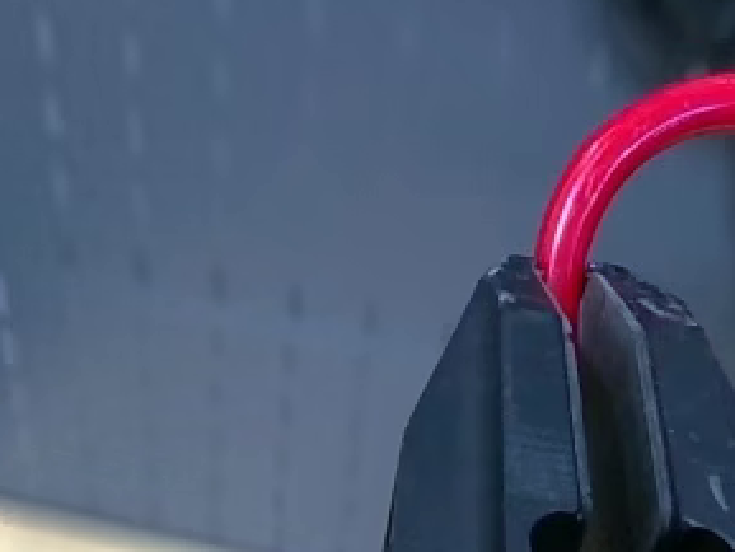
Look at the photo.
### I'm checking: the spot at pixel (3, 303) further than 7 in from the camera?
yes

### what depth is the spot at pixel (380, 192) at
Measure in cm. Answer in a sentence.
The spot at pixel (380, 192) lies at roughly 28.1 cm from the camera.

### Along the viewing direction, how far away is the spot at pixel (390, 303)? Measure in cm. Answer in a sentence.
The camera is separated from the spot at pixel (390, 303) by 30.5 cm.

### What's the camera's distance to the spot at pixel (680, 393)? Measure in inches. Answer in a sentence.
Relative to the camera, the spot at pixel (680, 393) sits at a depth of 3.4 in.

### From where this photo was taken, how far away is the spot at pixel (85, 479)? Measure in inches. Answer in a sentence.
The camera sees the spot at pixel (85, 479) at a depth of 15.4 in.

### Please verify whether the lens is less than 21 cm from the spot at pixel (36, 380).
no

